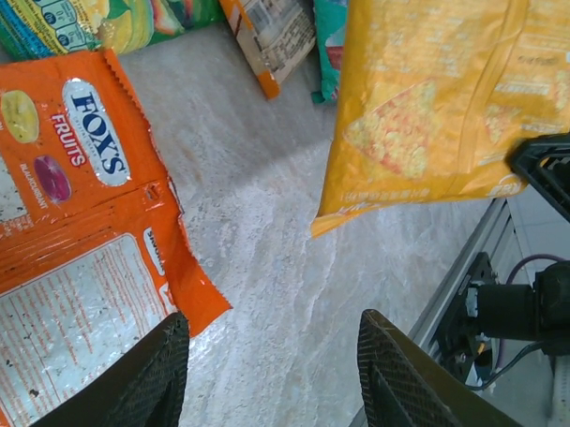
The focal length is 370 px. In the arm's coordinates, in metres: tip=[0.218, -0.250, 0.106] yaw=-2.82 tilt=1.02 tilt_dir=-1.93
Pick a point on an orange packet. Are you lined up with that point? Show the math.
Orange packet: pixel (83, 262)
Going straight down, the gripper lands at: (140, 319)
Offset right in the image ≈ -0.025 m
Offset up in the image ≈ 0.021 m
Image right, in the arm's axes = (cos(yaw), sin(yaw)) = (cos(-2.82), sin(-2.82)) = (-0.949, -0.316)
Image up, in the arm's axes = (-sin(yaw), cos(yaw)) = (0.316, -0.949)
Move = offset right × image right + offset up × image up = -0.025 × (-0.949, -0.316) + 0.021 × (0.316, -0.949) = (0.030, -0.012) m
Goal = tip + move = (0.218, -0.250) + (0.030, -0.012) = (0.248, -0.262) m
Distance to move = √(0.030² + (-0.012)²) = 0.032 m
Lined up (within 0.02 m)? 0.032 ≥ 0.02, so no
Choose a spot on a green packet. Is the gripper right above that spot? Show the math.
Green packet: pixel (41, 17)
Going straight down, the gripper lands at: (140, 319)
Offset right in the image ≈ -0.050 m
Offset up in the image ≈ 0.113 m
Image right, in the arm's axes = (cos(yaw), sin(yaw)) = (cos(-2.82), sin(-2.82)) = (-0.949, -0.316)
Image up, in the arm's axes = (-sin(yaw), cos(yaw)) = (0.316, -0.949)
Move = offset right × image right + offset up × image up = -0.050 × (-0.949, -0.316) + 0.113 × (0.316, -0.949) = (0.083, -0.091) m
Goal = tip + move = (0.218, -0.250) + (0.083, -0.091) = (0.301, -0.341) m
Distance to move = √(0.083² + (-0.091)²) = 0.123 m
Lined up (within 0.02 m)? 0.123 ≥ 0.02, so no
